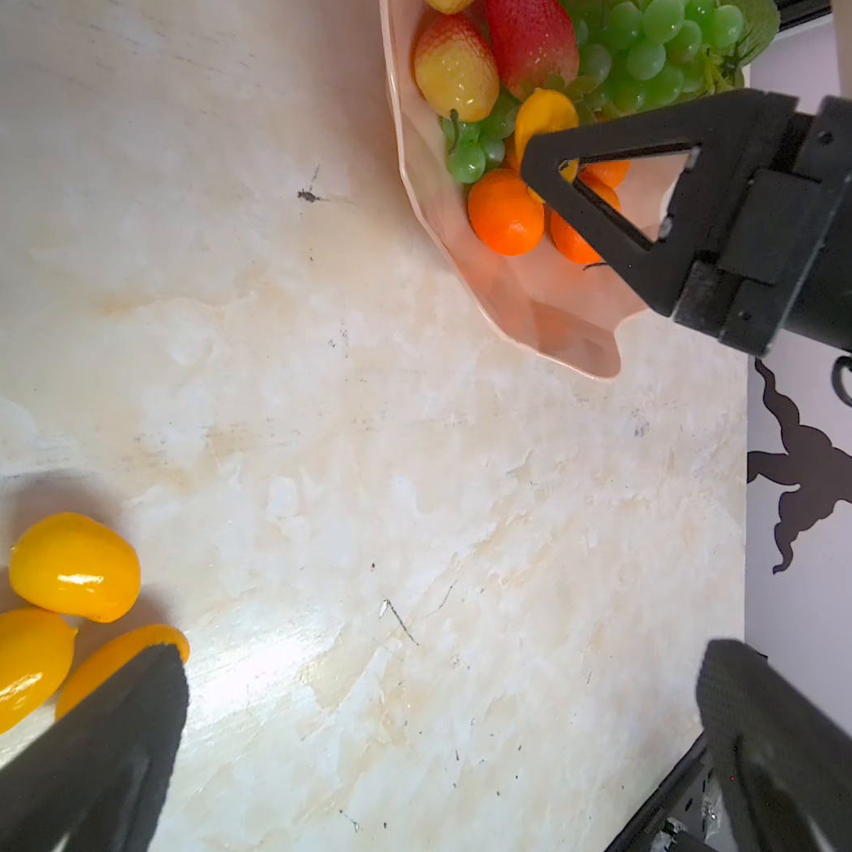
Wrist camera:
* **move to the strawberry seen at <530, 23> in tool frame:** 4.2 cm right, then 10.6 cm up, then 21.2 cm forward
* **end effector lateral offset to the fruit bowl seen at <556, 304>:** 6.8 cm right
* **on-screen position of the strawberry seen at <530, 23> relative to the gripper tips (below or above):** above
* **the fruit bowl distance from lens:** 30.2 cm
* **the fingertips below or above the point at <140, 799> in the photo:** above
